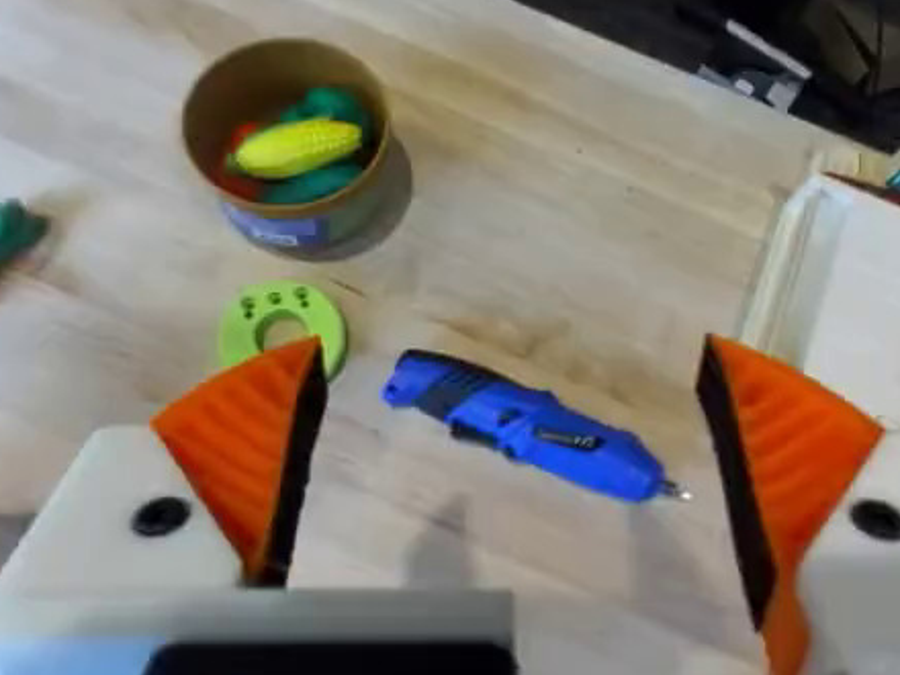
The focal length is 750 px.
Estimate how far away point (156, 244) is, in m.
0.574
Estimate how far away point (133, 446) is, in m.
0.139
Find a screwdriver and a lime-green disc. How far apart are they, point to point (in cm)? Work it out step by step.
Screwdriver: pixel (504, 416), depth: about 51.8 cm
Lime-green disc: pixel (277, 301), depth: about 55.6 cm
Difference across the image: about 18.7 cm
Depth difference = 55.6 - 51.8 = 3.8 cm
Straight-line distance = sqrt(difference across the image^2 + depth difference^2) = sqrt(18.7^2 + 3.8^2) = 19.1 cm
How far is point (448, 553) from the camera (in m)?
0.521
